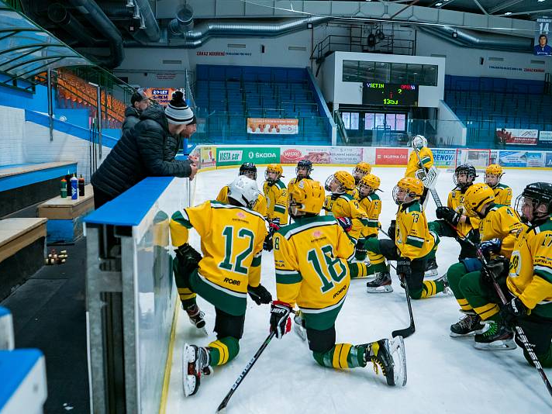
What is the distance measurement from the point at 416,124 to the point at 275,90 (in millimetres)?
8598

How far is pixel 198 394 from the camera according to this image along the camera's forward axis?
2571mm

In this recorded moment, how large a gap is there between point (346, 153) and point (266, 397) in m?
17.1

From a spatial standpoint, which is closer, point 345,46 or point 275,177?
point 275,177

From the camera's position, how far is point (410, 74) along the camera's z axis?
25399 mm

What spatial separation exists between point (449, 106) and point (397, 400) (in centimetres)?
2741

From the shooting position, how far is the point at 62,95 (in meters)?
9.16

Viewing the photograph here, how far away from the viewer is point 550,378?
2.94 metres

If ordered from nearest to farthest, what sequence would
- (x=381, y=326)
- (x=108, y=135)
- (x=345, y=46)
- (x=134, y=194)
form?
(x=134, y=194)
(x=381, y=326)
(x=108, y=135)
(x=345, y=46)

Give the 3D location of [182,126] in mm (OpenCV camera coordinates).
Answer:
(-616, -529, 3079)

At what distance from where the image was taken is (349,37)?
27.2 meters

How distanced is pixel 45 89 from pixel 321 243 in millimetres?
8753

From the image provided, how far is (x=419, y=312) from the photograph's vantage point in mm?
4105

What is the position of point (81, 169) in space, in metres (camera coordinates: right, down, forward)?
(-3.63, -0.70, 8.68)

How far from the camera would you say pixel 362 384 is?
9.09 ft

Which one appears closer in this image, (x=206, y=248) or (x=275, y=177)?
(x=206, y=248)

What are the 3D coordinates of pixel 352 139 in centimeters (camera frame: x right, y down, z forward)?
(319, -281, 1963)

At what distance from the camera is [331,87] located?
25.0m

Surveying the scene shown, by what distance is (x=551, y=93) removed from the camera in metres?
29.4

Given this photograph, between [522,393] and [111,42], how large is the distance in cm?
2129

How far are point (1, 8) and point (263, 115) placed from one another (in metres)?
16.5

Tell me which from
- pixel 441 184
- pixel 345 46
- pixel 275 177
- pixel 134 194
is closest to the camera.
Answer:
pixel 134 194

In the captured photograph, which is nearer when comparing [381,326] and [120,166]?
[120,166]
